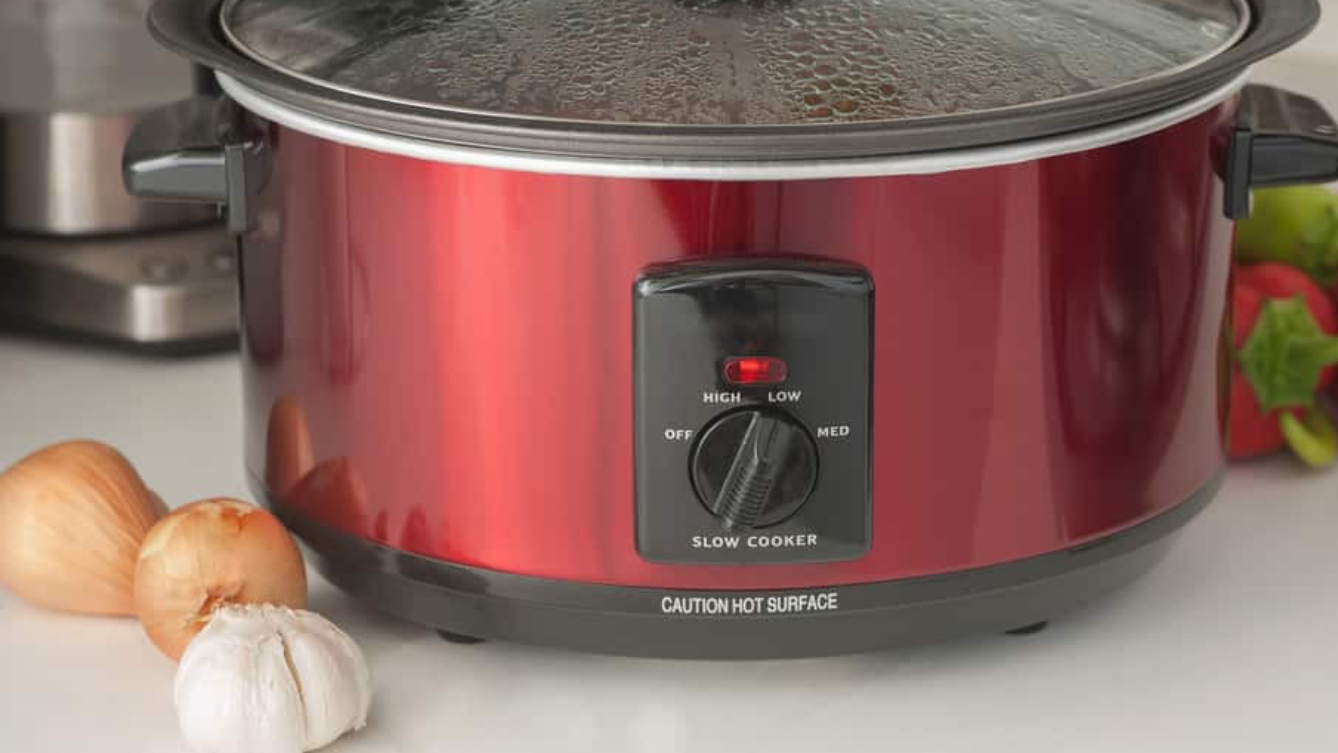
depth order the slow cooker at <737, 256> vs the green chili pepper at <1320, 240> - farther: The green chili pepper
the onion at <212, 568> depth: 1.07 metres
